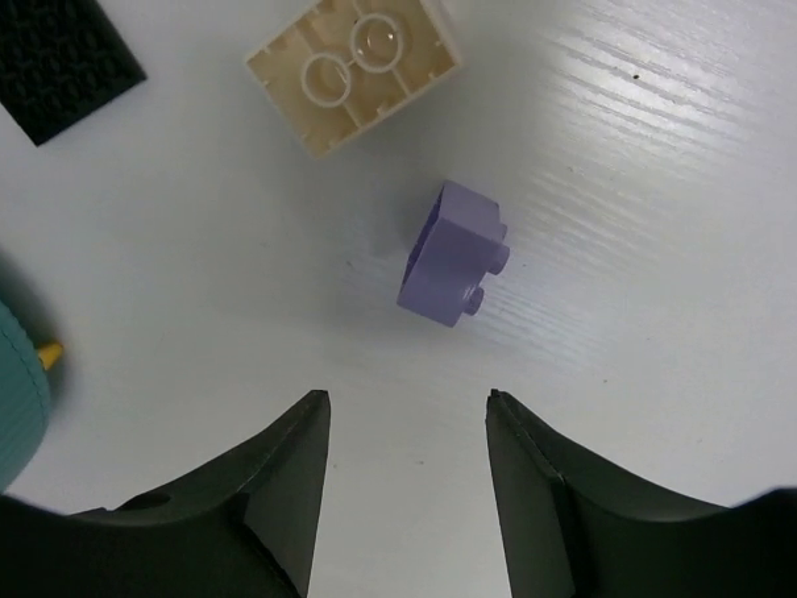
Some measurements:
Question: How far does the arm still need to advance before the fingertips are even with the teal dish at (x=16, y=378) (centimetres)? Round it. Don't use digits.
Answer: Three centimetres.

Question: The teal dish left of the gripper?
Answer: Yes.

